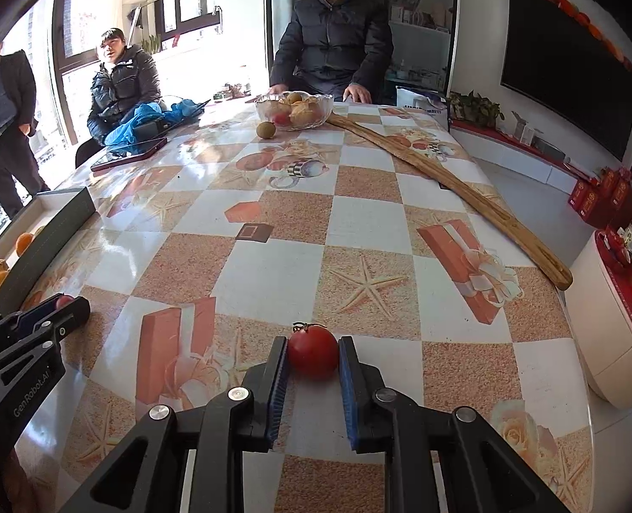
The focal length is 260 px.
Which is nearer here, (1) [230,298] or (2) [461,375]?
(2) [461,375]

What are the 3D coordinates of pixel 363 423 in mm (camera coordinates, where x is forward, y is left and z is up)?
(62, -14, -47)

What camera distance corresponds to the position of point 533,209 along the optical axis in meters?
1.284

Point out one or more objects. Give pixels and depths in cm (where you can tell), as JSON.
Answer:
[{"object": "brown fruit", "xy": [266, 129], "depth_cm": 33.0}, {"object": "glass bowl", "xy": [293, 108]}, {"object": "long wooden stick", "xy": [453, 186], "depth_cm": 23.3}]

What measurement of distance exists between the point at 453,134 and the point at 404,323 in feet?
6.128

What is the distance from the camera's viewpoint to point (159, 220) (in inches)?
8.11

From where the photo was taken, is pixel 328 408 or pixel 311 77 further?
pixel 311 77

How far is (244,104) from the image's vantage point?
21.52 inches

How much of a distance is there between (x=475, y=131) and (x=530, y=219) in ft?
2.428

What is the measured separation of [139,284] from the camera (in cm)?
15.4

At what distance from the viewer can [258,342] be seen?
5.03 inches

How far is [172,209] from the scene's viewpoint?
21.8 centimetres

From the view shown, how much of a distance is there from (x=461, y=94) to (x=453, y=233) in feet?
6.729

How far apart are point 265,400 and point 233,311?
7.9 cm

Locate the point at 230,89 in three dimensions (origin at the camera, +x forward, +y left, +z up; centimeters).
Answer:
(109.0, 43.0, 85.8)

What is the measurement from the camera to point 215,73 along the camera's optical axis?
111.5 cm

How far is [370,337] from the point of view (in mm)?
131

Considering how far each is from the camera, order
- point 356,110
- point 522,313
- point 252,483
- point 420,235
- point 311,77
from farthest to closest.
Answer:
point 311,77, point 356,110, point 420,235, point 522,313, point 252,483
